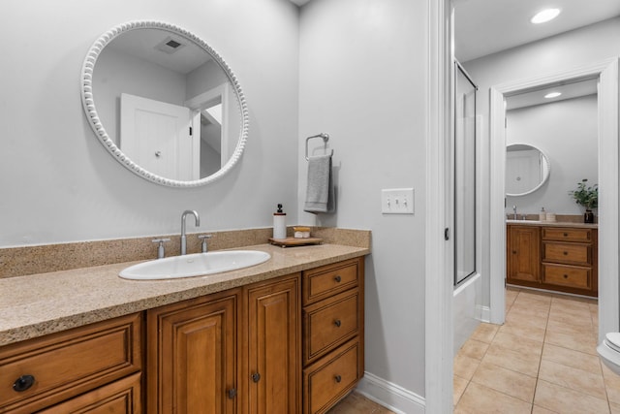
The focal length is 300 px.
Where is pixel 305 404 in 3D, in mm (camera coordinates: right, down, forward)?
(-19, 860, 1294)

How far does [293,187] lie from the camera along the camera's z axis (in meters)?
2.03

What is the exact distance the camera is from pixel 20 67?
3.43 ft

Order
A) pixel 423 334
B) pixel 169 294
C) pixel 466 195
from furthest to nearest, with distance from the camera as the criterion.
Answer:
pixel 466 195, pixel 423 334, pixel 169 294

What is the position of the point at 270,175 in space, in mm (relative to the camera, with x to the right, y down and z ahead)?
(-249, -197, 1890)

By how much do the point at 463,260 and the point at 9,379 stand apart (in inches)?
105

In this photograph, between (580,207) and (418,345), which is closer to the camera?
(418,345)

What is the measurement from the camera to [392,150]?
1593mm

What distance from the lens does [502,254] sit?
2.63 m

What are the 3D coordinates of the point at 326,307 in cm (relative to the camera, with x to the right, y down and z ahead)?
(8, 47, 139)

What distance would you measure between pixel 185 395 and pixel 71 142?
101cm

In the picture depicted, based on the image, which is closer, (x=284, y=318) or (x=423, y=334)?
(x=284, y=318)

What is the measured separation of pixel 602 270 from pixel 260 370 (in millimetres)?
2546

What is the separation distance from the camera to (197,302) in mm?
915

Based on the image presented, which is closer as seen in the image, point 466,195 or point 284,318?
point 284,318

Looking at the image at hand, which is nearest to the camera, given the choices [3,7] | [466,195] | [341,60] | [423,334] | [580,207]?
[3,7]

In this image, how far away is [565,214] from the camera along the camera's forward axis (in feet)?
12.5

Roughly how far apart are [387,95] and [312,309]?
118cm

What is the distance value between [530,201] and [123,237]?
4804mm

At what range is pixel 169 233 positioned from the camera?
55.9 inches

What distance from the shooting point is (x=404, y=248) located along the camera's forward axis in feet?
5.06

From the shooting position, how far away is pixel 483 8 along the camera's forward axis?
225 cm

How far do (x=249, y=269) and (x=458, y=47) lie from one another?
9.33 ft
